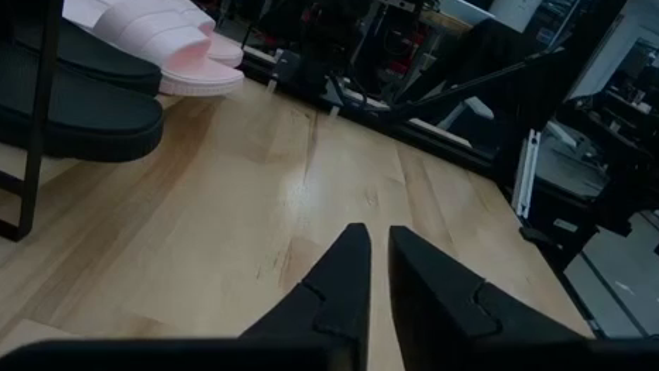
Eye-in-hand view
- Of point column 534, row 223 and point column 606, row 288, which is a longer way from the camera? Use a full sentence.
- Depth comparison of point column 534, row 223 and point column 606, row 288: the farther is point column 606, row 288.
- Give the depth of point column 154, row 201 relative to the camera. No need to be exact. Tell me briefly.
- Point column 154, row 201 is at a depth of 0.36 m.
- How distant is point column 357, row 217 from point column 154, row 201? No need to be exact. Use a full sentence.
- Taking depth into account, point column 154, row 201 and point column 357, row 217 are 0.20 m apart.
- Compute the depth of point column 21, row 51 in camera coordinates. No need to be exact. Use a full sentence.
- The distance between the lens and point column 21, row 51 is 0.32 m.
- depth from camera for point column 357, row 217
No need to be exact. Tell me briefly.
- The depth of point column 357, row 217 is 0.48 m.
